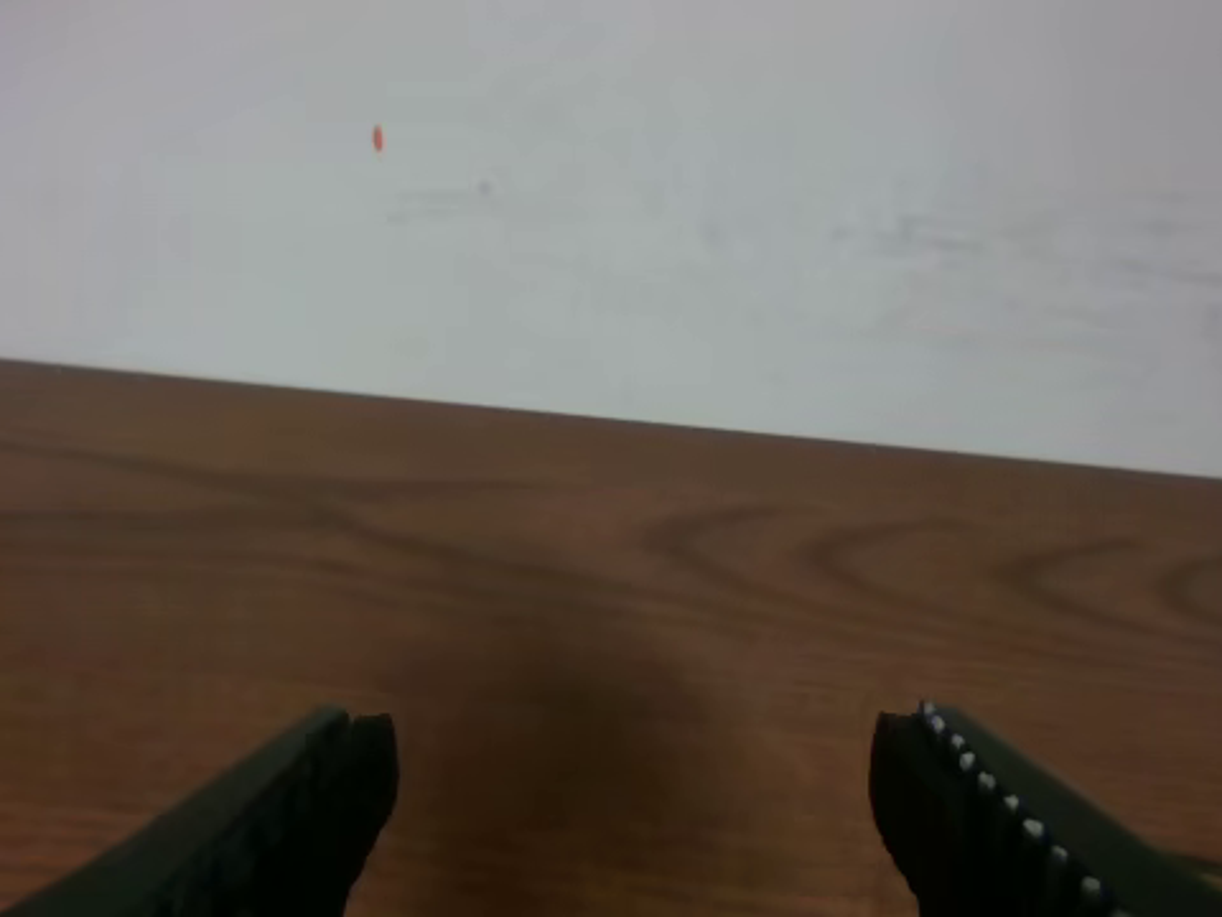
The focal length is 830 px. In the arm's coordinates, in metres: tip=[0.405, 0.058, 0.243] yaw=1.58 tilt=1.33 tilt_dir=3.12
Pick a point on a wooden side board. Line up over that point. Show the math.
Wooden side board: at (141, 561)
Going straight down, the gripper lands: below the picture
Offset right in the picture: about -0.235 m
Offset up in the picture: about 0.243 m
Picture right, in the arm's axes = (cos(yaw), sin(yaw)) = (cos(1.58), sin(1.58)) = (-0.009, 1.000)
Picture up, in the arm's axes = (-sin(yaw), cos(yaw)) = (-1.000, -0.009)
Move = offset right * picture right + offset up * picture up = -0.235 * (-0.009, 1.000) + 0.243 * (-1.000, -0.009) = (-0.241, -0.237) m
New position = tip + move = (0.405, 0.058) + (-0.241, -0.237) = (0.164, -0.179) m
Length of the move = sqrt((-0.241)^2 + (-0.237)^2) = 0.338 m
Lined up before moving (within 0.02 m)? 0.338 >= 0.02, so no
